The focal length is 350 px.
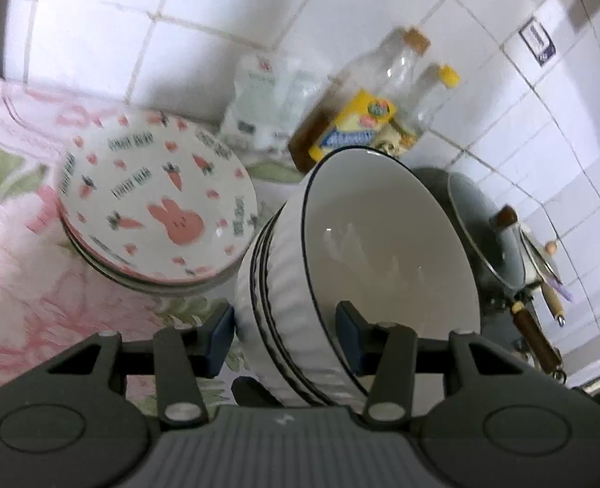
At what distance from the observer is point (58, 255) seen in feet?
0.791

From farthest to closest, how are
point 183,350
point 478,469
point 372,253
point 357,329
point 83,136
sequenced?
1. point 83,136
2. point 372,253
3. point 357,329
4. point 183,350
5. point 478,469

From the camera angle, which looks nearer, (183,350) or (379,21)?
(183,350)

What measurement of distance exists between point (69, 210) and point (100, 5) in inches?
9.29

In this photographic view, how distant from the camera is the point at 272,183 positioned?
44.3 cm

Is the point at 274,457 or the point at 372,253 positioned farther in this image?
the point at 372,253

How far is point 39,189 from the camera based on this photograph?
0.256 meters

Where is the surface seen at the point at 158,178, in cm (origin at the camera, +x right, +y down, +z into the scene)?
(-13.8, -6.4, 31.9)

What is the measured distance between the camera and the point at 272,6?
33.1 centimetres

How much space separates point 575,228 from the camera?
0.879m

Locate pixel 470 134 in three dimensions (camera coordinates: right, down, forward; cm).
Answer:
(33.1, -20.8, 59.4)

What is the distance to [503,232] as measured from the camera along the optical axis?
579 mm

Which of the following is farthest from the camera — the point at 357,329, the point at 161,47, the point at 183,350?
the point at 161,47

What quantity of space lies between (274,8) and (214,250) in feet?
0.924

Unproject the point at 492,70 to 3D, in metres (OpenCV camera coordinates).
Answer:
(0.332, -0.291, 0.474)

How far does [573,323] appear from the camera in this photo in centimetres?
90.4

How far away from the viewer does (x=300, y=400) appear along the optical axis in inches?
4.75

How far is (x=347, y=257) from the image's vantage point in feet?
0.630

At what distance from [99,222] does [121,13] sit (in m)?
0.238

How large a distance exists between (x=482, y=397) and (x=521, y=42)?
2.048 feet

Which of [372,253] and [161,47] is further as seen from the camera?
[161,47]

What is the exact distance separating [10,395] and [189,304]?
0.245m

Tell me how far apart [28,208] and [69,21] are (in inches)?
8.52
